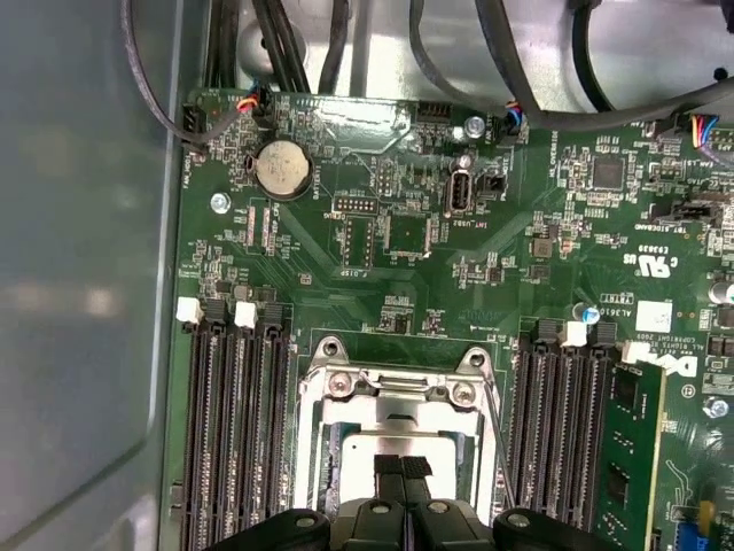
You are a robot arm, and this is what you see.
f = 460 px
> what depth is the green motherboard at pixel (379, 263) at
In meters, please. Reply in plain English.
Its depth is about 0.174 metres.
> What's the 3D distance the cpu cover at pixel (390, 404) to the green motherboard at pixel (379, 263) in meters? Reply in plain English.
Best guess: 0.053 metres.
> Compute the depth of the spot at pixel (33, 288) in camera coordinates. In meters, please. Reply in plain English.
Looks like 0.107 metres.
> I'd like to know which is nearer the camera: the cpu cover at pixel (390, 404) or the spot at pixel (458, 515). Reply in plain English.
The spot at pixel (458, 515) is in front.
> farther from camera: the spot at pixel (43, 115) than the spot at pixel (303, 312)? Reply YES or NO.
NO
